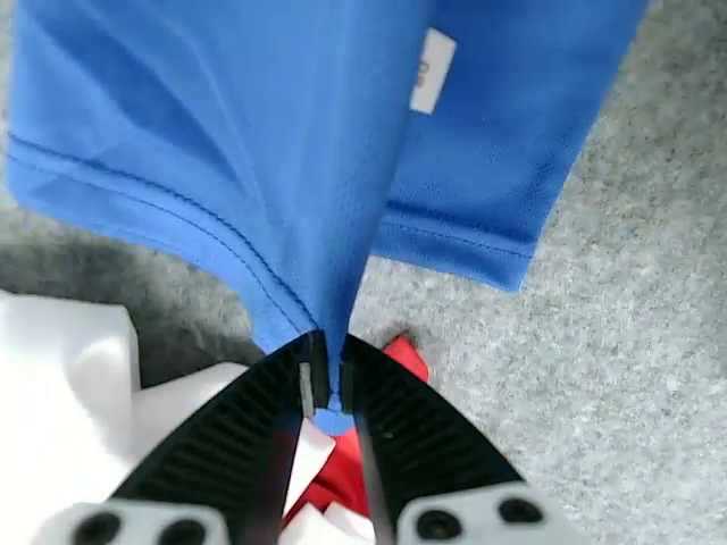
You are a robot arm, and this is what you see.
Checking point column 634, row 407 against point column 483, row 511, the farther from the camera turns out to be point column 634, row 407.
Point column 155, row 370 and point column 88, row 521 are 5.9 in apart.
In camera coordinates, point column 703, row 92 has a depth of 6.5 in.
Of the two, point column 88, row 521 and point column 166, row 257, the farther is point column 166, row 257.
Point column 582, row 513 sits 9.5 in from the camera.
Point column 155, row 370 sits 8.4 in from the camera.
